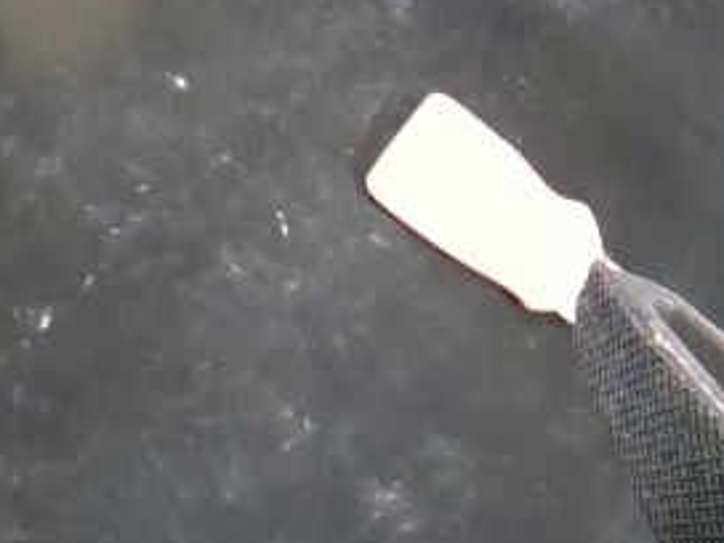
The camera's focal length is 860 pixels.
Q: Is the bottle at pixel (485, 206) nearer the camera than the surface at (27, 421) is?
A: No
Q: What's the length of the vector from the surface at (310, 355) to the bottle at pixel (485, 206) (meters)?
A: 0.099
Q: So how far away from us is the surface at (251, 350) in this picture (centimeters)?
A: 31.6
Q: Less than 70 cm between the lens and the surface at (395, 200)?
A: Yes
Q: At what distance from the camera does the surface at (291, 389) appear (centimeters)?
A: 31.6
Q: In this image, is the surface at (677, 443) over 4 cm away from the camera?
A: Yes
